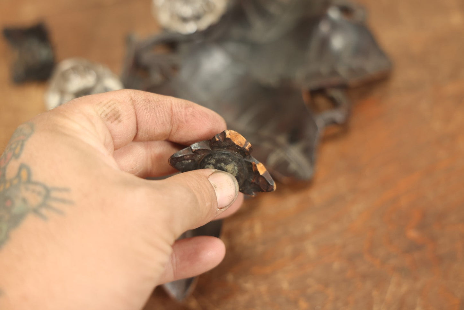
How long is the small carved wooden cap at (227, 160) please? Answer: The estimate for the length of the small carved wooden cap at (227, 160) is 1.7 inches.
